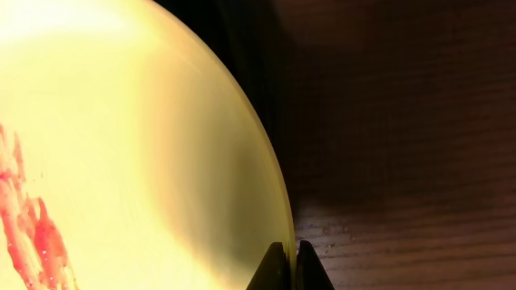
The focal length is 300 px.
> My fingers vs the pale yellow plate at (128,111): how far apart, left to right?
58 mm left, more or less.
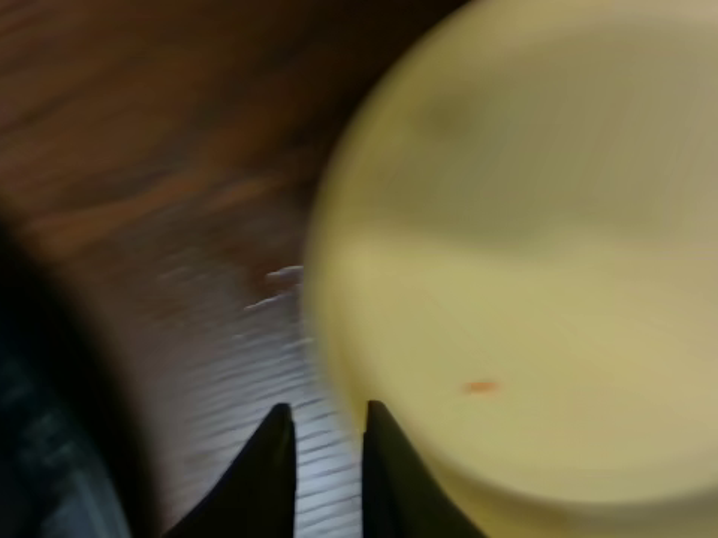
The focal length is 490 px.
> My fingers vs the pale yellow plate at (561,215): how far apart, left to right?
74 mm right, more or less.
